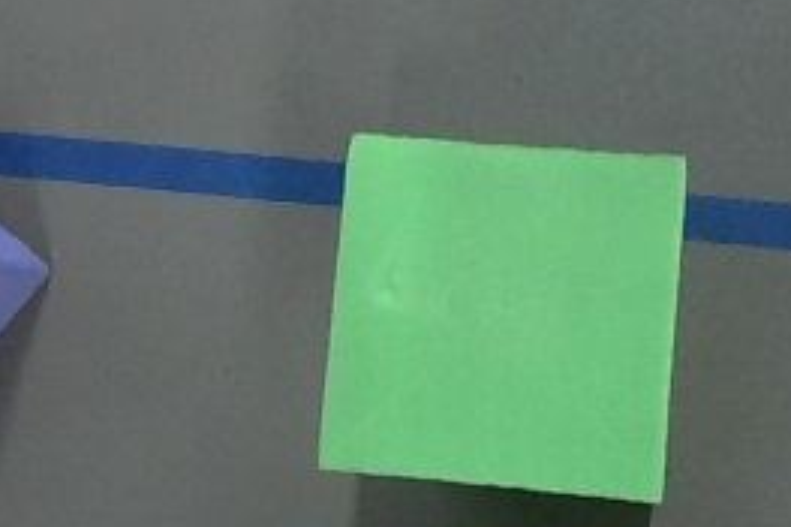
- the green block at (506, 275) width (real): 55 millimeters.
